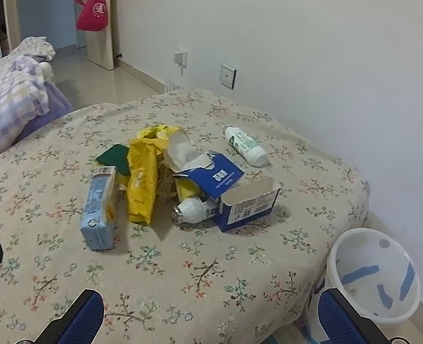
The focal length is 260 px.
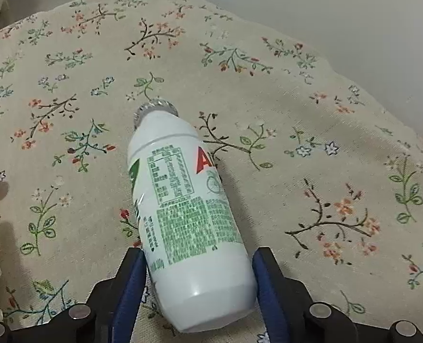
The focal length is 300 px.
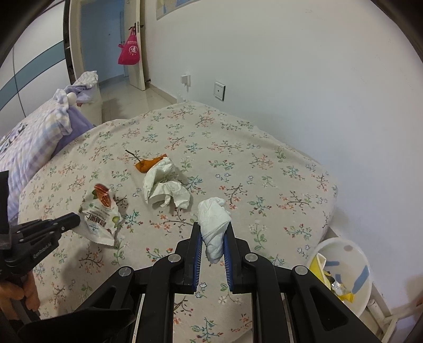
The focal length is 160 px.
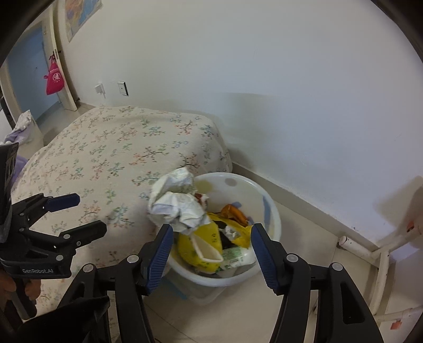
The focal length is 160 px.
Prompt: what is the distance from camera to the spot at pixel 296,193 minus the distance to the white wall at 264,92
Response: Along the depth axis, the spot at pixel 296,193 lies beyond the white wall at 264,92 by 161 mm.

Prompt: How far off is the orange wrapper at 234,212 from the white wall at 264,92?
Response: The actual distance between the white wall at 264,92 and the orange wrapper at 234,212 is close to 304 mm.

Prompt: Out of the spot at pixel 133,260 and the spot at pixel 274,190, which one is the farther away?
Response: Of the spot at pixel 133,260 and the spot at pixel 274,190, the more remote from the camera is the spot at pixel 274,190.

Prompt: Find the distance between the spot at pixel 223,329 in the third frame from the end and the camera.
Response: Judging by eye, the spot at pixel 223,329 in the third frame from the end is 116 mm from the camera.

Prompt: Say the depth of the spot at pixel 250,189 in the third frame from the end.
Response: Along the camera's viewing axis, the spot at pixel 250,189 in the third frame from the end is 159 mm out.

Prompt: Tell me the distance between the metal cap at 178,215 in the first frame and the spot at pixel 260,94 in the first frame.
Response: The distance separating the metal cap at 178,215 in the first frame and the spot at pixel 260,94 in the first frame is roughly 688 mm.

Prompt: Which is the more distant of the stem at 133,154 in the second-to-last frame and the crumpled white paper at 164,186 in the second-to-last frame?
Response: Between the stem at 133,154 in the second-to-last frame and the crumpled white paper at 164,186 in the second-to-last frame, the object deeper in the scene is the stem.

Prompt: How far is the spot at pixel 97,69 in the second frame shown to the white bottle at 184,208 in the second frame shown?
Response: A string stretched from the spot at pixel 97,69 in the second frame shown to the white bottle at 184,208 in the second frame shown would measure 170 mm.

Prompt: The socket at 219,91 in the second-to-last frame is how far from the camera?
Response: The socket at 219,91 in the second-to-last frame sits 734 mm from the camera.

